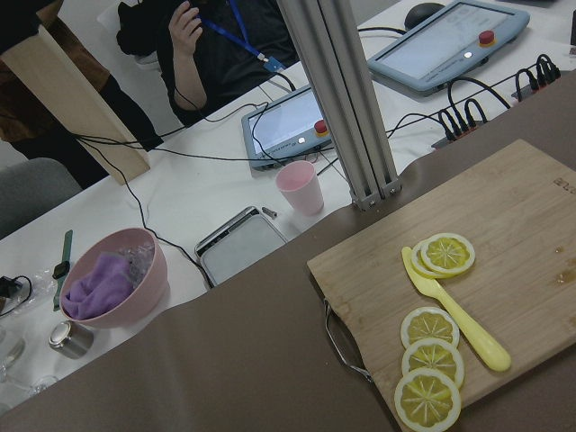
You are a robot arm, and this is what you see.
1. Give an estimate of the overall length of the cup at 297,179.
Around 9.9 cm, longest side.
2. i need the depth for the pink bowl at 145,297
Somewhere near 69.0 cm.
3. Judging by the image, how wide do you think the cup at 297,179 is?
I'd estimate 6.7 cm.
4. What's the length of the vector from the pink bowl at 145,297 to the cup at 297,179?
approx 32.6 cm
